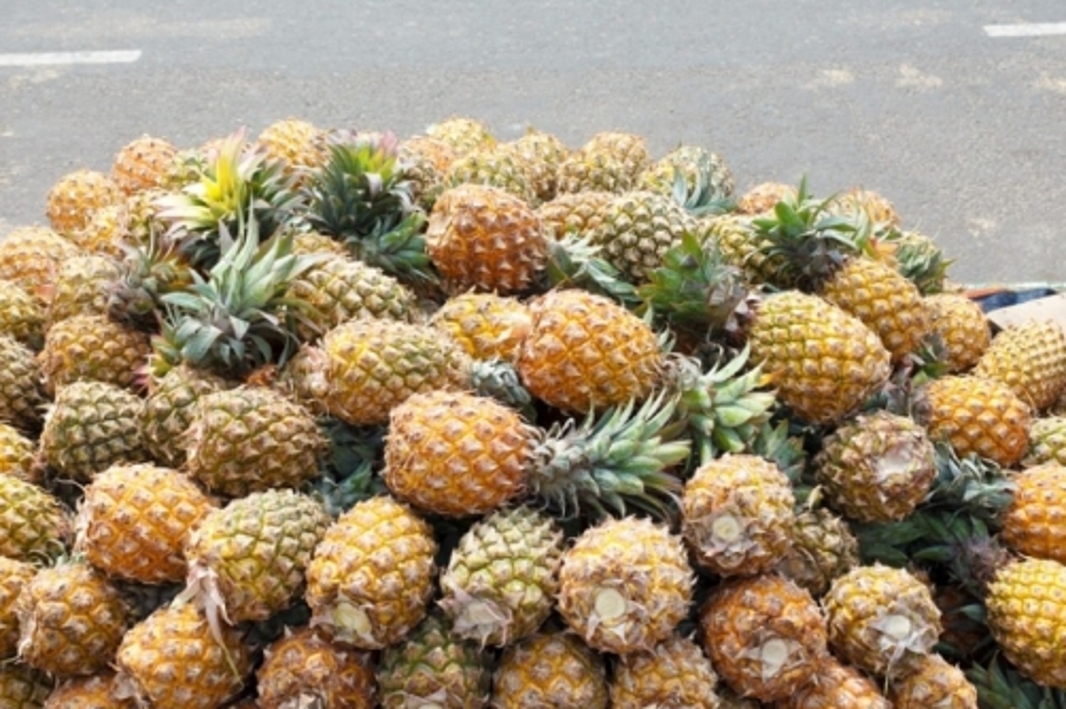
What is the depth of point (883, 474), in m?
2.746
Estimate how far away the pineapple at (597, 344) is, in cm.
263.9
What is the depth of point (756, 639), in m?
2.457
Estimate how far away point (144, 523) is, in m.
2.473
